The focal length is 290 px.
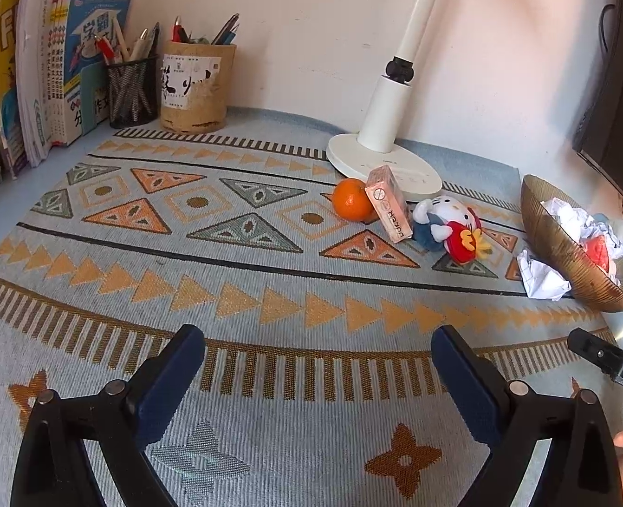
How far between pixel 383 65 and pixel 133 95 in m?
0.360

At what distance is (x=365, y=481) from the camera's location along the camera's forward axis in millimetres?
103

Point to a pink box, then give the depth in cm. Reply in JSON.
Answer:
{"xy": [389, 203], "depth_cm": 22.1}

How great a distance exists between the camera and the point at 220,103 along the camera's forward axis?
319 millimetres

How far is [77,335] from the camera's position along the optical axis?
118 millimetres

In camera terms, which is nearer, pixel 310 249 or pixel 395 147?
pixel 310 249

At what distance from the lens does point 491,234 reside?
0.305 metres

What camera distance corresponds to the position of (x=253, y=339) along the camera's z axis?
5.95 inches

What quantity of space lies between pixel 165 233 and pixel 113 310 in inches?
2.89

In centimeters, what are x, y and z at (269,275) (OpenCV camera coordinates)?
(-2.8, 1.4, 18.7)

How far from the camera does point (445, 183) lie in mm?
381

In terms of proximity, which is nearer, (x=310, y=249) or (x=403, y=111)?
(x=310, y=249)

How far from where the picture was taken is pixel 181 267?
17.4cm

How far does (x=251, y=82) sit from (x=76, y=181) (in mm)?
277

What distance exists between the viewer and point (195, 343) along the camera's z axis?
0.095 m

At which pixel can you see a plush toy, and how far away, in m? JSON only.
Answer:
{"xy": [447, 227], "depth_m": 0.224}

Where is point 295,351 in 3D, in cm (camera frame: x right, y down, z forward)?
(-0.9, 5.4, 15.1)

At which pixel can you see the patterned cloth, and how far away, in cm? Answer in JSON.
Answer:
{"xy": [236, 261], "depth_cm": 18.9}

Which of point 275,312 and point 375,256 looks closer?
point 275,312

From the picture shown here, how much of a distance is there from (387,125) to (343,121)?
0.096 m
